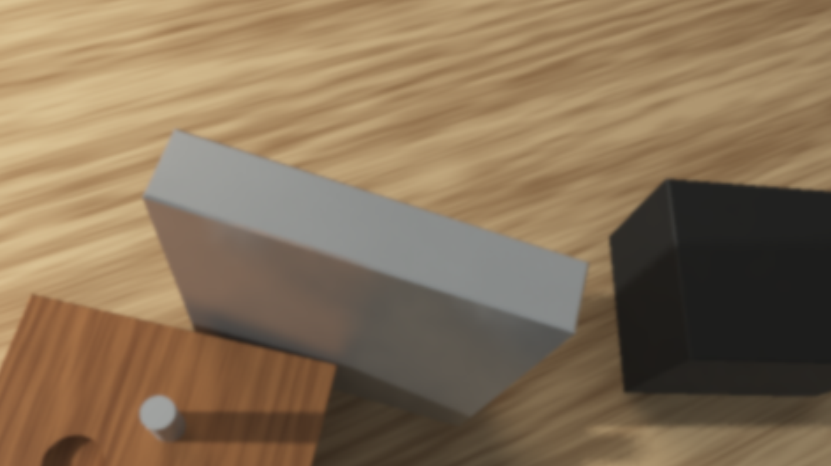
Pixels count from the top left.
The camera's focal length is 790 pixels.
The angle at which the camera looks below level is 65°.
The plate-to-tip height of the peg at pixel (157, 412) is 2.8 centimeters.
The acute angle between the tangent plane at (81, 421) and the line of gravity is 90°.
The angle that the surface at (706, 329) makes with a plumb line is 90°.
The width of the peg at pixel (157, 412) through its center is 1.1 centimeters.
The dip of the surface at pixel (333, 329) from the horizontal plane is 90°.
